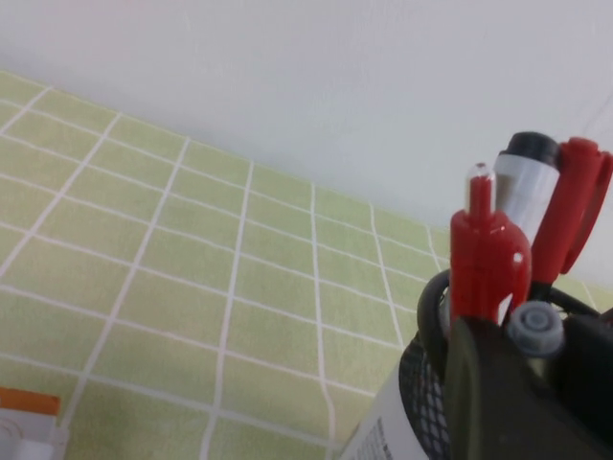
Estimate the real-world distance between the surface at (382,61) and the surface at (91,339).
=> In the real scene, the surface at (382,61) and the surface at (91,339) are separated by 26.8 cm, point to point.
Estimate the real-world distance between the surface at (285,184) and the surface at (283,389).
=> In the real scene, the surface at (285,184) and the surface at (283,389) are separated by 21.1 cm, point to point.
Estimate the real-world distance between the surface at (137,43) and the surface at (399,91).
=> In the real scene, the surface at (137,43) and the surface at (399,91) are separated by 18.3 cm, point to point.
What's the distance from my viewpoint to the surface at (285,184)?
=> Looking through the camera, the surface at (285,184) is about 43.9 cm away.
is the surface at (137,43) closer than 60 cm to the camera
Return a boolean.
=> true
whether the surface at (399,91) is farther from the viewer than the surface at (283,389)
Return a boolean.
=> true
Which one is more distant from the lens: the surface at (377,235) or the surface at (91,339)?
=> Of the surface at (377,235) and the surface at (91,339), the more remote from the camera is the surface at (377,235).
